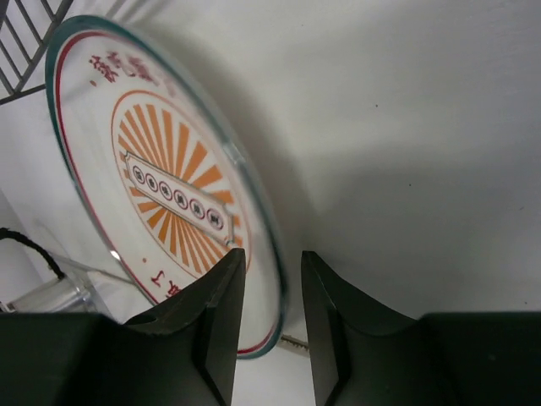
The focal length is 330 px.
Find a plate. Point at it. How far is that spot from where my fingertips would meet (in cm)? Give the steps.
Where the fingertips would meet: at (270, 255), depth: about 14.9 cm
Plate: at (172, 194), depth: about 17.8 cm
Ahead = object depth - fingertip depth = 17.8 - 14.9 = 2.9 cm
Right of the fingertips: about -5.3 cm
Down from the fingertips: about -2.8 cm
Distance = sqrt(ahead^2 + right^2 + down^2) = sqrt(2.9^2 + (-5.3)^2 + (-2.8)^2) = 6.7 cm
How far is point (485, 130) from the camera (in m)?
0.08
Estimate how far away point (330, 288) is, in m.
0.09
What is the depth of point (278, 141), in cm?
12.8
